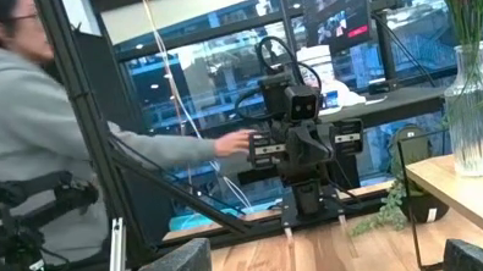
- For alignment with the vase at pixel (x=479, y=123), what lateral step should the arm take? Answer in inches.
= 6 to the right
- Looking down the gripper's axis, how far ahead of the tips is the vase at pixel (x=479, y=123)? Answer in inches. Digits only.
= 11
